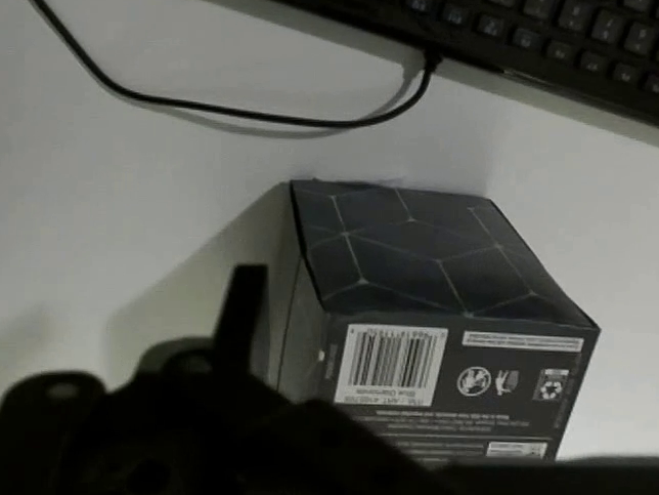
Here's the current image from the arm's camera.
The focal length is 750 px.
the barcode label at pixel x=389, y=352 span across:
1.6in
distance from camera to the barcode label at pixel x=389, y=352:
11.4in
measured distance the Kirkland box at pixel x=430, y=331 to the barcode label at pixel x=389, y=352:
0.7in
